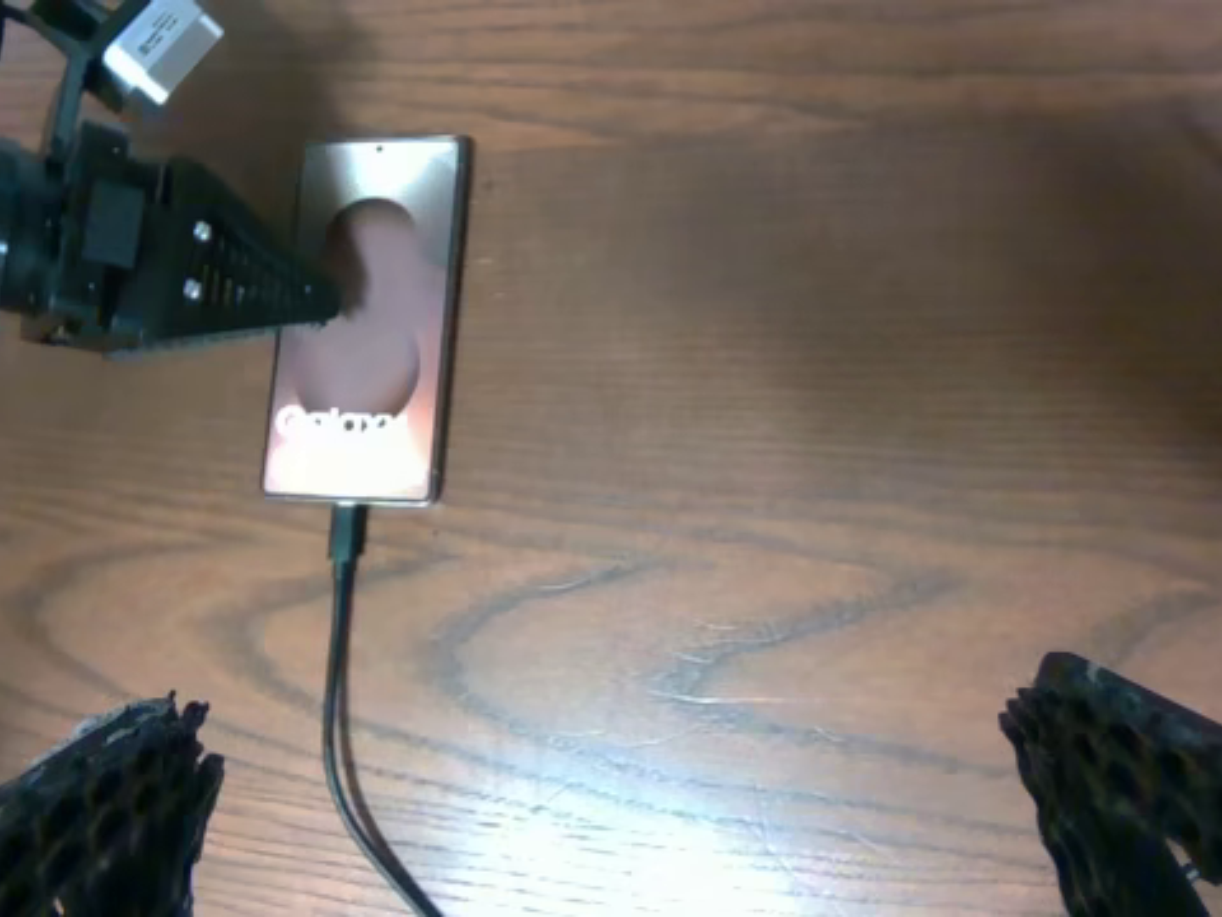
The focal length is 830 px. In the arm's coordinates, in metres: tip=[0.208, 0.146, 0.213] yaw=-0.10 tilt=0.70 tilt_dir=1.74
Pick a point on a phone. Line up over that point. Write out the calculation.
Phone: pixel (362, 368)
Going straight down, the gripper lands at: (718, 689)
Offset right in the image ≈ -0.149 m
Offset up in the image ≈ 0.133 m
Image right, in the arm's axes = (cos(yaw), sin(yaw)) = (cos(-0.10), sin(-0.10)) = (0.995, -0.100)
Image up, in the arm's axes = (-sin(yaw), cos(yaw)) = (0.100, 0.995)
Move = offset right × image right + offset up × image up = -0.149 × (0.995, -0.100) + 0.133 × (0.100, 0.995) = (-0.135, 0.147) m
New position = tip + move = (0.208, 0.146) + (-0.135, 0.147) = (0.073, 0.293) m
Distance to move = √((-0.135)² + 0.147²) = 0.200 m
Lined up before moving (within 0.02 m)? 0.200 ≥ 0.02, so no
